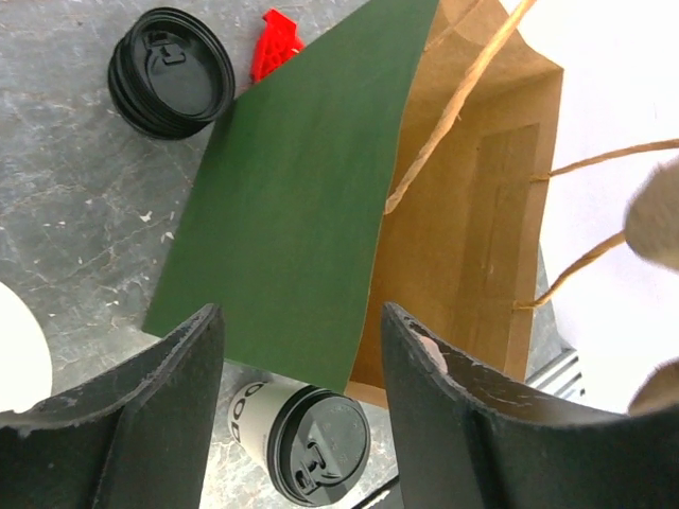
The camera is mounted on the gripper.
The spot at (179, 264) sits 35.9 cm from the camera.
distance from the spot at (642, 50) to the spot at (41, 228) is roughly 74.4 cm
Measured in 3D, the distance from the spot at (244, 108) to the spot at (360, 90) is 16.4 cm.
The depth of the spot at (244, 108) is 36.1 cm.
distance from the spot at (582, 52) to the spot at (179, 264) is roughly 65.6 cm
